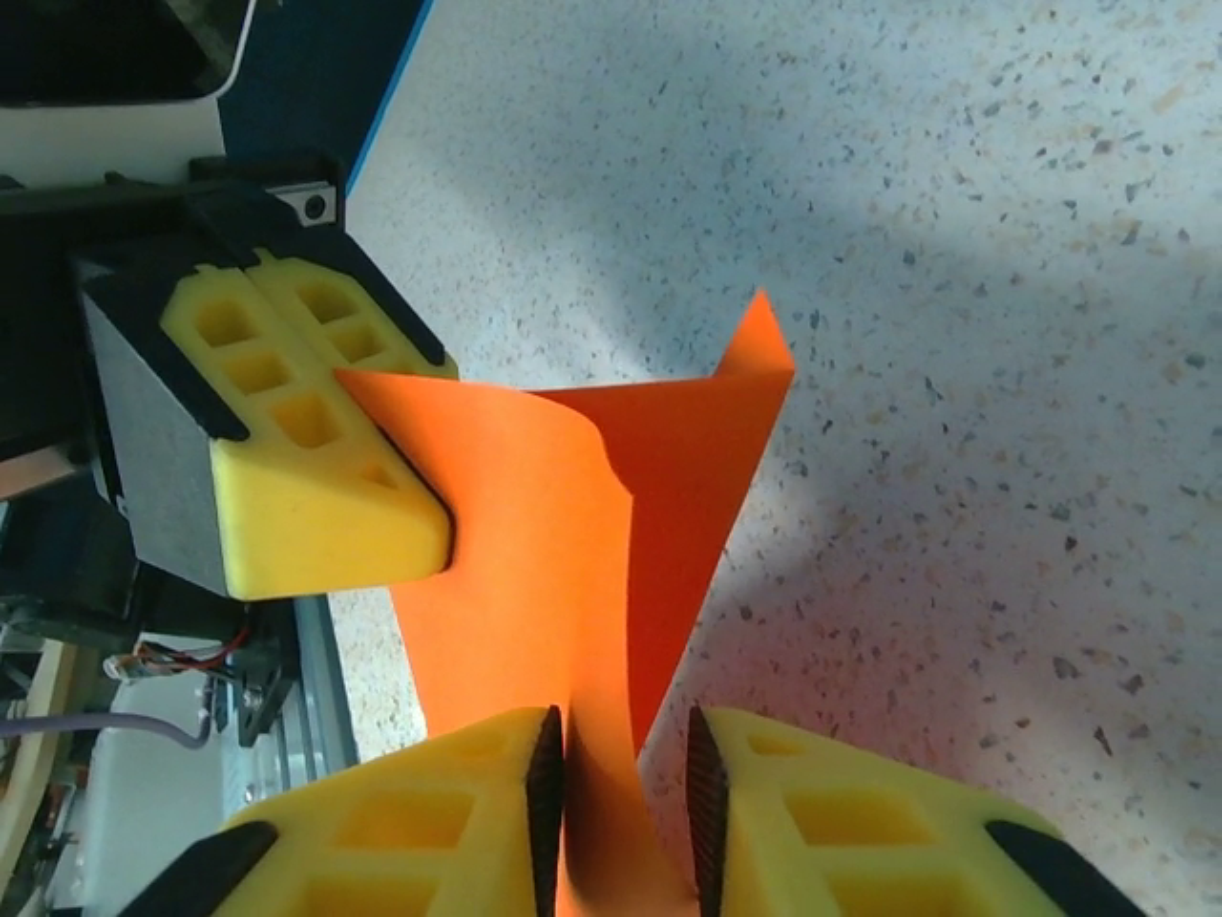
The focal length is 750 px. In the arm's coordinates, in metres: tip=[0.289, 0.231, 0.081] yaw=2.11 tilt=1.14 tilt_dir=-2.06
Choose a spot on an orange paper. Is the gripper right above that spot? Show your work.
Orange paper: at (596, 497)
Where the gripper would land: (625, 744)
Error right in the picture ≈ -0.002 m
Error up in the picture ≈ 0.032 m
Picture right, in the arm's axes = (cos(yaw), sin(yaw)) = (cos(2.11), sin(2.11)) = (-0.513, 0.858)
Picture up, in the arm's axes = (-sin(yaw), cos(yaw)) = (-0.858, -0.513)
Move = error right × picture right + error up × picture up = -0.002 × (-0.513, 0.858) + 0.032 × (-0.858, -0.513) = (-0.026, -0.018) m
New position = tip + move = (0.289, 0.231) + (-0.026, -0.018) = (0.263, 0.213) m
Length of the move = √((-0.026)² + (-0.018)²) = 0.032 m
Lined up (within 0.02 m)? 0.032 ≥ 0.02, so no
